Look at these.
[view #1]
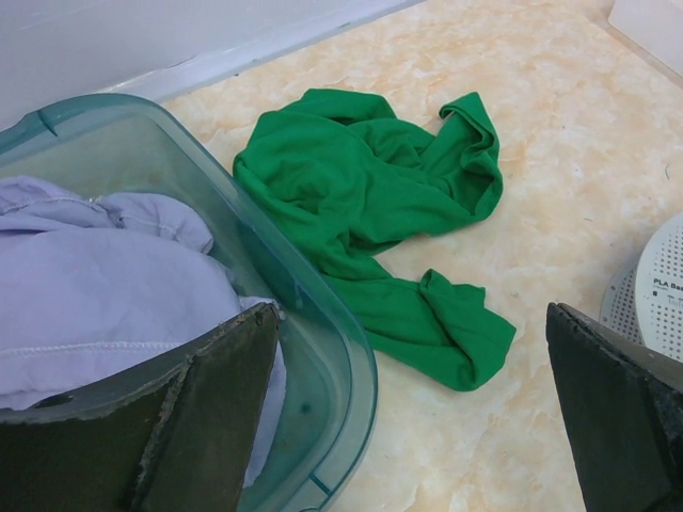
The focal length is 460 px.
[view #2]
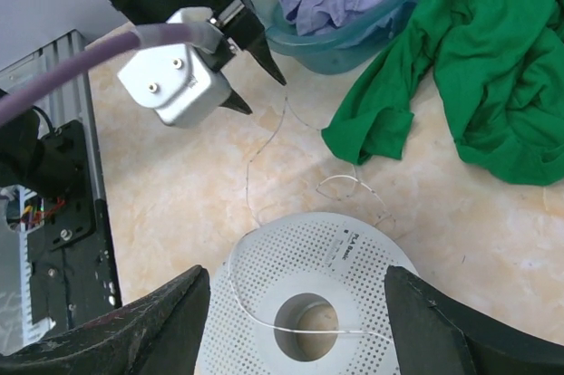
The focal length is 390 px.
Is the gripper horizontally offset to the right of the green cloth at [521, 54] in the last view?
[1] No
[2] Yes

[1] No

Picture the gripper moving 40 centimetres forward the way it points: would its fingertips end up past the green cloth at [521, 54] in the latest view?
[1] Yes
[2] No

[1] Yes

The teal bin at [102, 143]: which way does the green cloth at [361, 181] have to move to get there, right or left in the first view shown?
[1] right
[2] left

[2] left

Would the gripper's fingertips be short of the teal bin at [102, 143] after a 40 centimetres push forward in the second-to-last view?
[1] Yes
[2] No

[2] No

